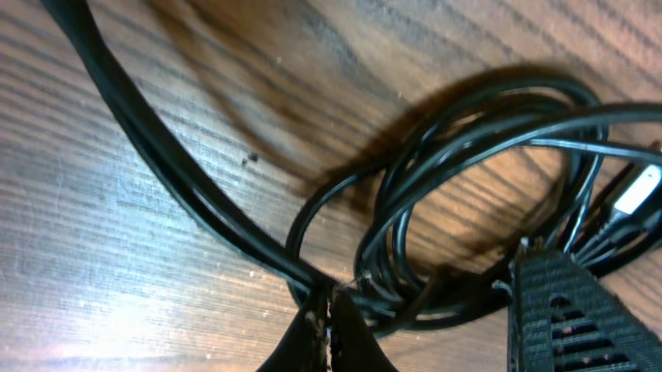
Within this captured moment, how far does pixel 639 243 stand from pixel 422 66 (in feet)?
0.434

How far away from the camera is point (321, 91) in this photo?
90 mm

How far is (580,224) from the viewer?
5.22 inches

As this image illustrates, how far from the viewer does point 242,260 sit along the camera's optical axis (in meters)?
0.124

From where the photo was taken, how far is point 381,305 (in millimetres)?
130

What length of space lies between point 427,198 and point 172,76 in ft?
0.293

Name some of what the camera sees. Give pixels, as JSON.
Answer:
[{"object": "cable strand", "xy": [155, 134]}]

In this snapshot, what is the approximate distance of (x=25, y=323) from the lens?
4.90 inches

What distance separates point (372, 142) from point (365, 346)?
59 mm

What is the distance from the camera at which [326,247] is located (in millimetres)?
128

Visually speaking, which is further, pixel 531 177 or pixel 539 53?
pixel 531 177

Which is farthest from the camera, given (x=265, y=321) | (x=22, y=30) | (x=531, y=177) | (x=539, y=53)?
(x=265, y=321)

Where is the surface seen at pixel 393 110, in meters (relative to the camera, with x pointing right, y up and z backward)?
(0.018, 0.022, -0.097)

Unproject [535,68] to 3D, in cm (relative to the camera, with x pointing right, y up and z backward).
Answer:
(5.9, 3.4, -9.6)

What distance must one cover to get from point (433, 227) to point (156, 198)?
0.099 metres

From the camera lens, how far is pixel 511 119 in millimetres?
99

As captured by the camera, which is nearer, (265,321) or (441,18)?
(441,18)

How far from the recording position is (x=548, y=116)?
0.320 ft
